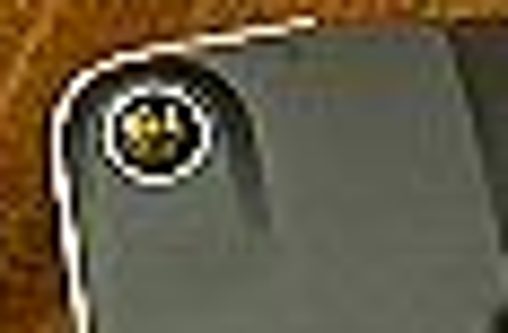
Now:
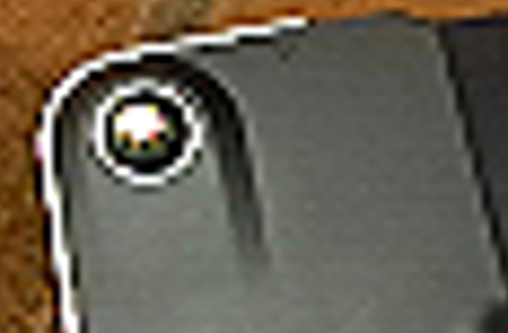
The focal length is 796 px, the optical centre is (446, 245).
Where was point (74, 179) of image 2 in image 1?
[82, 179]
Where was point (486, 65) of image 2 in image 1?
[494, 65]
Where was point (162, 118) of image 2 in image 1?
[172, 118]
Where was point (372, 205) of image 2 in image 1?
[381, 205]
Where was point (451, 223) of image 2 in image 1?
[459, 223]
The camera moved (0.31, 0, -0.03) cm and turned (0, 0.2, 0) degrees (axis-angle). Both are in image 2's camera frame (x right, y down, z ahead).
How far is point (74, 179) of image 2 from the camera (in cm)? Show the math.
In image 1: (82, 179)
Lens distortion: small
Corrected for the turn = (82, 179) rotated by (0, -0.2, 0) degrees = (79, 179)
Parallax in x = 79 − 74 = 5 px, too small to triangulate
Estimated depth ≈ 41.2 cm
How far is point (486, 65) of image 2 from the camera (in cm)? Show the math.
In image 1: (494, 65)
Lens distortion: small
Corrected for the turn = (494, 65) rotated by (0, -0.2, 0) degrees = (491, 65)
Parallax in x = 491 − 486 = 5 px, too small to triangulate
Estimated depth ≈ 50.4 cm
